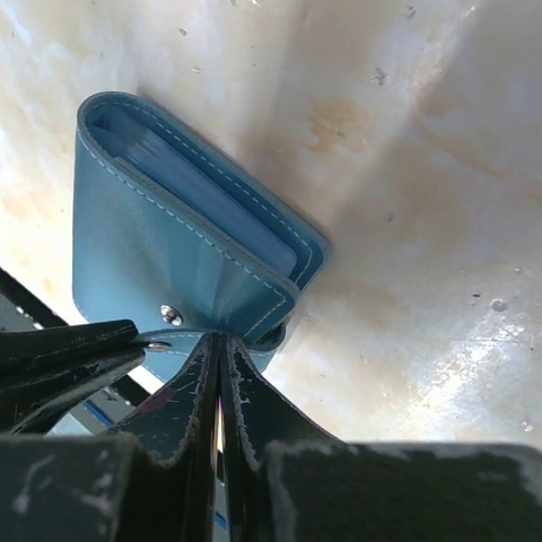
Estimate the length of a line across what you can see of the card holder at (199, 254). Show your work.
True size: about 7.4 cm
Edges: (74, 174), (283, 338)
Size in pixels = sqrt((283 - 74)^2 + (338 - 174)^2) = 266 px
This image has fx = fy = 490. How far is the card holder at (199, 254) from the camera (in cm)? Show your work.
Depth = focal length * true size / size in pixels = 490 * 7.4 / 266 = 13.6 cm
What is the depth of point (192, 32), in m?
0.11
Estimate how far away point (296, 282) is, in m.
0.13
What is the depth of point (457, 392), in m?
0.13
